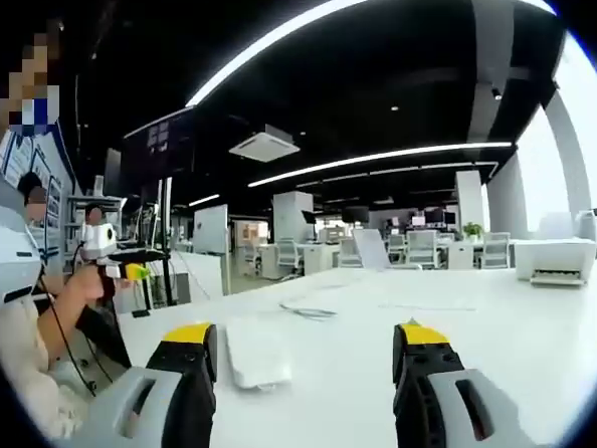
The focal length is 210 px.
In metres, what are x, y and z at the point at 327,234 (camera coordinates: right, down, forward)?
(0.723, 0.266, 5.330)

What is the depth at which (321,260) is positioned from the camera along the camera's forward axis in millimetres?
3764

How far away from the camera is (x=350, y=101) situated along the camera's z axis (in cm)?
267.8

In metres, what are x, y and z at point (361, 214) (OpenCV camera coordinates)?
(1.354, -0.212, 4.443)

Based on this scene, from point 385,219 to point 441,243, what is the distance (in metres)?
2.890

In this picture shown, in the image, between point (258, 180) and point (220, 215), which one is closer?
point (220, 215)

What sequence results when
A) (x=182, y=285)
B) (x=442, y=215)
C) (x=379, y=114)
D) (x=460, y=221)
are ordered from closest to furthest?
(x=182, y=285), (x=379, y=114), (x=460, y=221), (x=442, y=215)

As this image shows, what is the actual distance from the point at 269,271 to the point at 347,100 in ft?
11.999

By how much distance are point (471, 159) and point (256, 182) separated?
5.672 meters

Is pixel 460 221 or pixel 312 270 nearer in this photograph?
pixel 312 270

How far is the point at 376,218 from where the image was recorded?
18.579ft

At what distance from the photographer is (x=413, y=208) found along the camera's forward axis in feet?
17.337

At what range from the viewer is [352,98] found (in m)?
2.598

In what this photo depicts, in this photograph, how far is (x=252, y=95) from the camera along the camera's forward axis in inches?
98.06

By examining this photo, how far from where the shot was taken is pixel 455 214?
4.728m

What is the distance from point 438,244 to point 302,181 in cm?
360.1

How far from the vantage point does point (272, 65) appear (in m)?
1.961
